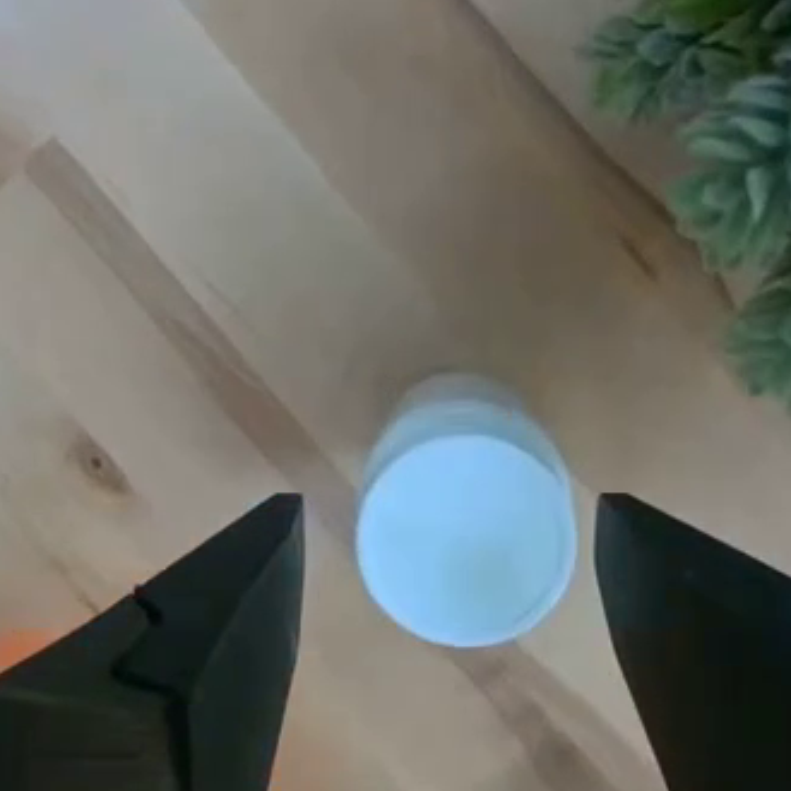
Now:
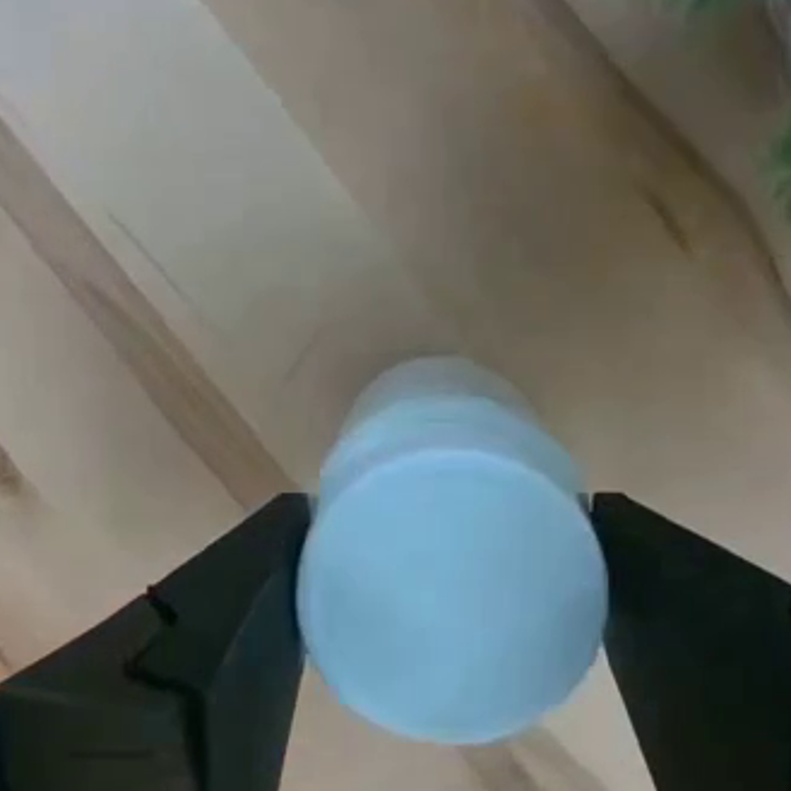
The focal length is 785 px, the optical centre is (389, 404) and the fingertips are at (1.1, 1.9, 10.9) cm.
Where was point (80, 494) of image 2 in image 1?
[173, 492]
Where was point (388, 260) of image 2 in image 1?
[411, 294]
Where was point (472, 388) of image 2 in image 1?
[480, 398]
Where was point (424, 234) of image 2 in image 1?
[439, 272]
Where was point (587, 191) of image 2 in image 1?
[568, 233]
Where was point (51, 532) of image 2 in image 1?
[151, 523]
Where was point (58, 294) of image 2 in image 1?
[154, 335]
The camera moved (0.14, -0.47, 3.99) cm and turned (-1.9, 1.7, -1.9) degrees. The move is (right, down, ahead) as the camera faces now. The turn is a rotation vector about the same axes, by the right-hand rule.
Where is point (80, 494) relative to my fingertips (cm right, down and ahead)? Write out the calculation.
Same point in image 1: (173, 492)
Lens distortion: small
With the camera's turn undone = (173, 492) rotated by (1.9, -1.7, 1.9) degrees = (146, 459)
Disparity in x = 146 - 80 = 66 px
Pixels from centre = 146 - 389 = -243 px
Depth = (focal length · move right - pixels from centre · move ahead) / disparity = (785 · 0.14 - (-243) · 3.99) / 66 = (109.9 - (-969.57)) / 66 = 1079.47 / 66 = 16.4 cm
Right of the camera = (x - centre x) · depth / focal length = (80 - 389) · 16.4 / 785 = -6.5 cm
Down from the camera = (y - centre y) · depth / focal length = (494 - 404) · 16.4 / 785 = 1.9 cm
Offset = (right, down, depth) - fingertips = (-6.5, 1.9, 16.4) - (1.1, 1.9, 10.9) = (-7.6, 0.0, 5.5) cm
Between the fingers? no
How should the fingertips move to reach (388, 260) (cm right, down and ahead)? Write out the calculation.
Same point in image 1: (411, 294)
Lens distortion: small, but the shift is too small to rely on once the turn is undone
Estimated depth ≈ 16.0 cm
Right of the camera = (x - centre x) · depth / focal length = (388 - 389) · 16.0 / 785 = 0.0 cm
Down from the camera = (y - centre y) · depth / focal length = (260 - 404) · 16.0 / 785 = -2.9 cm
Offset = (right, down, depth) - fingertips = (0.0, -2.9, 16.0) - (1.1, 1.9, 10.9) = (-1.1, -4.8, 5.1) cm
Between the fingers? no
